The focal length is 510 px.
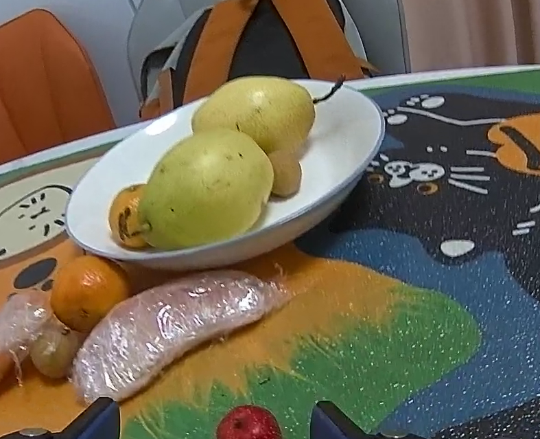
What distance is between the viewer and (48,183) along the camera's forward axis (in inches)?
18.59

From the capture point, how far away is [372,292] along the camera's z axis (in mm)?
237

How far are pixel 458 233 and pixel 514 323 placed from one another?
0.219ft

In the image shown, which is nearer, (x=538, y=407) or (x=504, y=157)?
(x=538, y=407)

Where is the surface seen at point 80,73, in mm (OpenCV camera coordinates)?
(-381, -312, 981)

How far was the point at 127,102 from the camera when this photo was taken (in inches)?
44.51

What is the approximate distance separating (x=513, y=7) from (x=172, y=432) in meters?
1.508

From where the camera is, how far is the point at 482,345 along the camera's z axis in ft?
0.640

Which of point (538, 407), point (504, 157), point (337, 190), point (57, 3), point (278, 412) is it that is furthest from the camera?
point (57, 3)

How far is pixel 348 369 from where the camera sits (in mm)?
204

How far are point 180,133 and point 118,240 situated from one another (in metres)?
0.129

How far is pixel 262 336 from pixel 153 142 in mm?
204

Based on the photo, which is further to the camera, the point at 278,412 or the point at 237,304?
the point at 237,304

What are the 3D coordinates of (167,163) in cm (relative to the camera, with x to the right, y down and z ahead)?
(-5.2, -2.9, 26.1)

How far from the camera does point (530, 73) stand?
39.3cm

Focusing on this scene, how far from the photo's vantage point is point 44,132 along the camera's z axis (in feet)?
3.443

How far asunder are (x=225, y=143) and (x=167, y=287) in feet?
0.266

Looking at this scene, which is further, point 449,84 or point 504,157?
point 449,84

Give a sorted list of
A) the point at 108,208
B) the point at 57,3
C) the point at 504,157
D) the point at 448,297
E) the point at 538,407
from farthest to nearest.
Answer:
the point at 57,3 → the point at 108,208 → the point at 504,157 → the point at 448,297 → the point at 538,407

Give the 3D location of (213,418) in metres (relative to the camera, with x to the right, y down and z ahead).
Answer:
(-0.022, 0.082, 0.200)

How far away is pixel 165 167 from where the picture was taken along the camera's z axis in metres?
0.261

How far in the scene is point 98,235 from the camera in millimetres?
287
